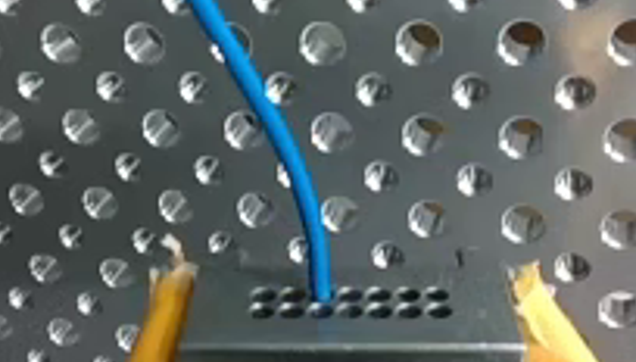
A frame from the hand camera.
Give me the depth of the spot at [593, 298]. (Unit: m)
0.201 metres
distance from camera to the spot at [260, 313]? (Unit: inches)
4.7 inches
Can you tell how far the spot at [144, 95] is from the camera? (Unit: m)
0.208 metres
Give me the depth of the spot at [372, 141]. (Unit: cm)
19.8 centimetres
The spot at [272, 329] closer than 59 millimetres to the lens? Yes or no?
no
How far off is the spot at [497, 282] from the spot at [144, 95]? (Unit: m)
0.111 metres
